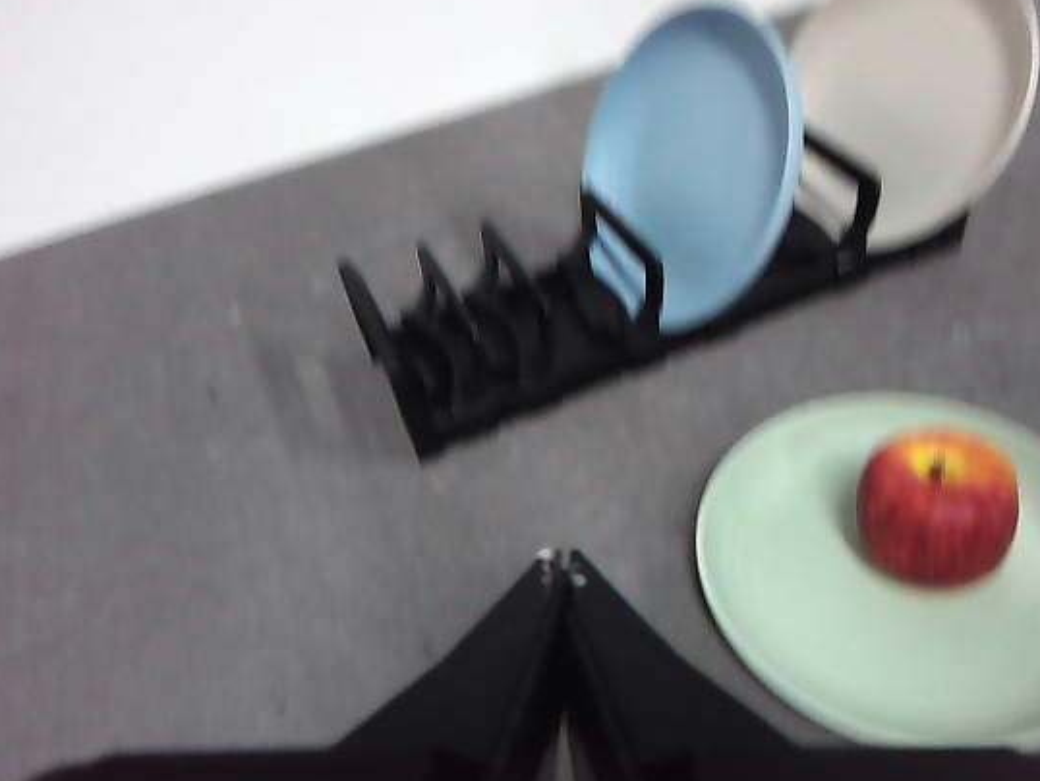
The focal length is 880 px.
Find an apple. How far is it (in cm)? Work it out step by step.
Pixel: (940, 490)
Edges: (937, 428), (937, 584)
Apparent span = 584 − 428 = 156 px
Physical span ≈ 7.4 cm
Distance = focal length × physical span ÷ apparent span = 880 × 7.4 ÷ 156 = 41.7 cm
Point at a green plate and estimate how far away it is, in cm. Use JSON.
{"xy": [1013, 658], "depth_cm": 39.6}
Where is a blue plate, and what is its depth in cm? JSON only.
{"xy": [694, 140], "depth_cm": 56.1}
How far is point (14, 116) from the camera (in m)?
0.698
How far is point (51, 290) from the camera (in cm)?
70.5
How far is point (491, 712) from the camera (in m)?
0.085
